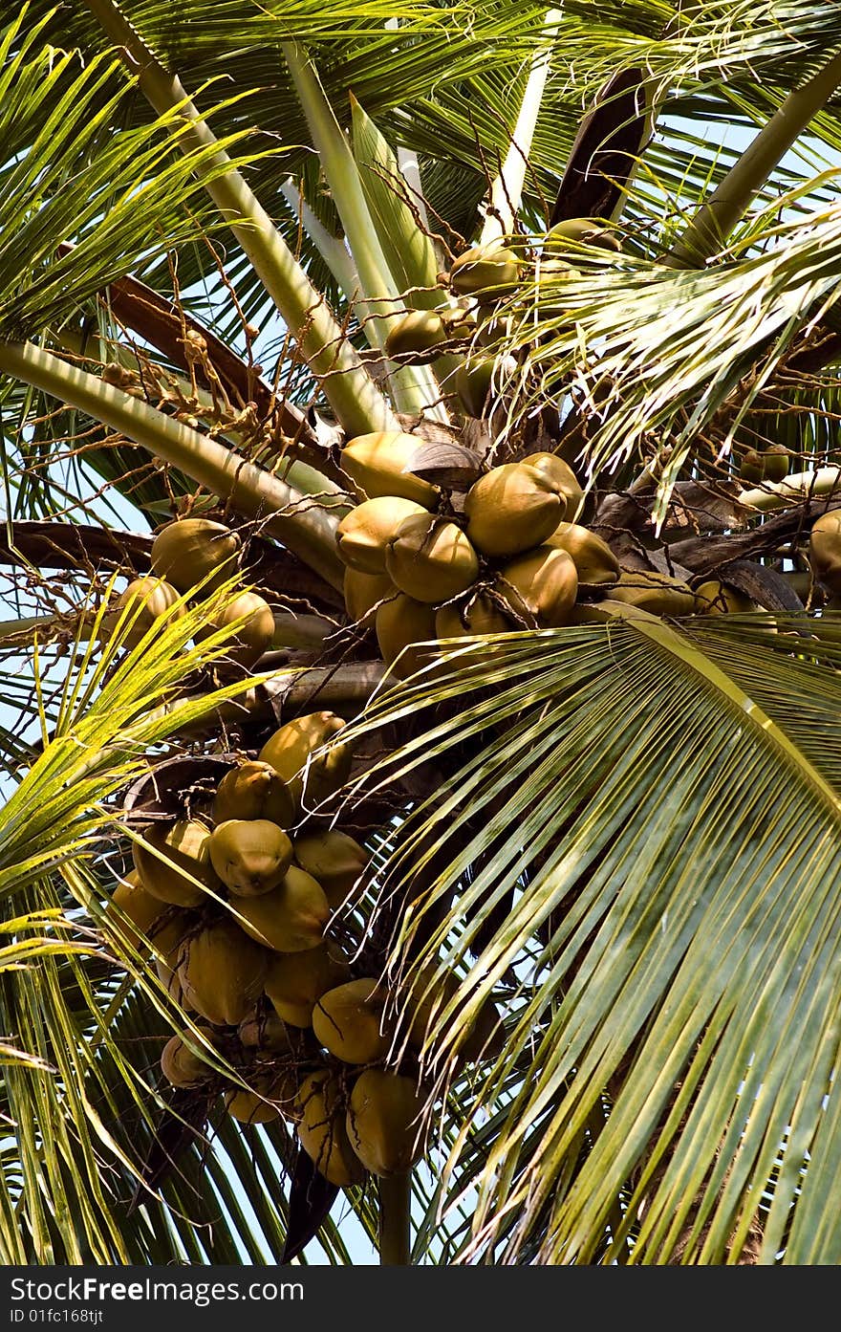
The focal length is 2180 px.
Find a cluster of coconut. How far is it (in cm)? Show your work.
Location: (196, 578)
Endpoints: (152, 566), (273, 625)
Apparent size = √((273 - 152)² + (625 - 566)²) = 135 px
Real size ≈ 26.2 cm
Depth = focal length · real size / apparent size = 2180 · 26.2 / 135 = 423.1 cm
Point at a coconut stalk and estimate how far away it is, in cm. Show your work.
Location: (361, 233)
Endpoints: (291, 41), (422, 412)
Apparent size = √((422 - 291)² + (412 - 41)²) = 393 px
Real size ≈ 89.6 cm
Depth = focal length · real size / apparent size = 2180 · 89.6 / 393 = 497.0 cm
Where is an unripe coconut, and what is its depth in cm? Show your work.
Location: (328, 1129)
Endpoints: (311, 1074), (343, 1187)
Apparent size = √((343 - 311)² + (1187 - 1074)²) = 117 px
Real size ≈ 23.4 cm
Depth = focal length · real size / apparent size = 2180 · 23.4 / 117 = 436.0 cm
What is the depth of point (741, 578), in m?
4.293
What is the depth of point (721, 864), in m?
3.452
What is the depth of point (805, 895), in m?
3.308
